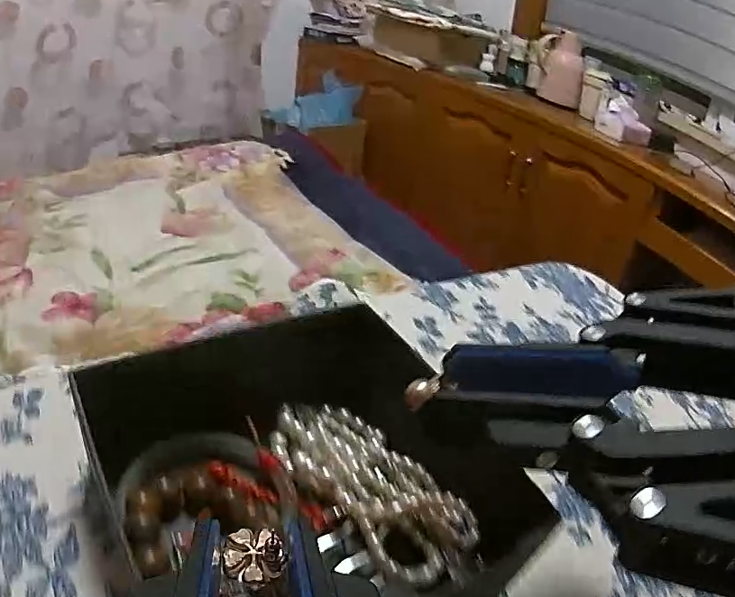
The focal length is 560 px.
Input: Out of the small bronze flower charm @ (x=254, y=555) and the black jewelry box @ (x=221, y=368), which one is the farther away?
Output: the black jewelry box
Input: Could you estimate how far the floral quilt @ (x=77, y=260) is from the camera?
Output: ~87.0 centimetres
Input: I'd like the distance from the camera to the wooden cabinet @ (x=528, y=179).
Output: ~148.0 centimetres
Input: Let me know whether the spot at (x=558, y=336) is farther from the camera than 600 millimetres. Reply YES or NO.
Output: NO
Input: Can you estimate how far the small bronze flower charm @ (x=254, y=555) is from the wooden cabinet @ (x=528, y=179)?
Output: ~149.7 centimetres
